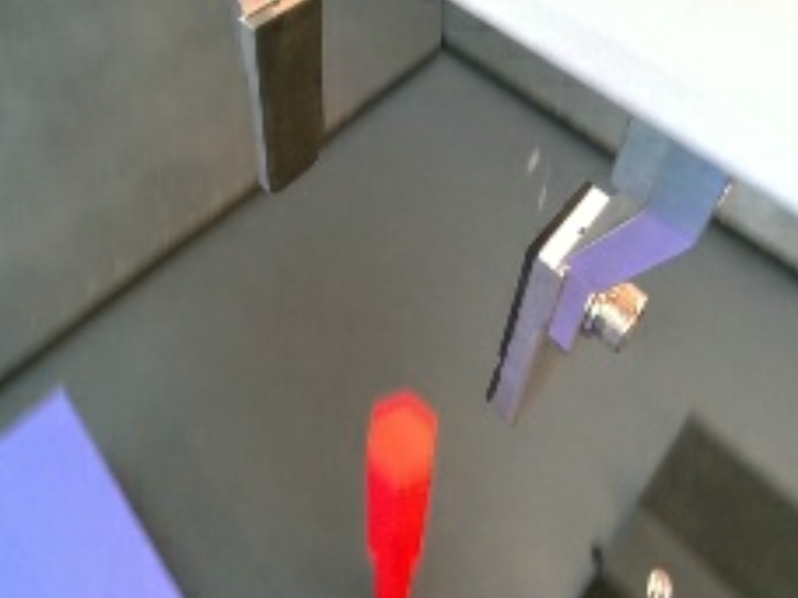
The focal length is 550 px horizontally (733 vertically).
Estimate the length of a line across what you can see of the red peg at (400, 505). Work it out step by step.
Actual size ≈ 1.9 cm
Edge pixels: (369, 505), (425, 505)
Apparent size = 425 − 369 = 56 px
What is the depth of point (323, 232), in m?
0.36
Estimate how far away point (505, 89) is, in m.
0.43
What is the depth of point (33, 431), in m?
0.23
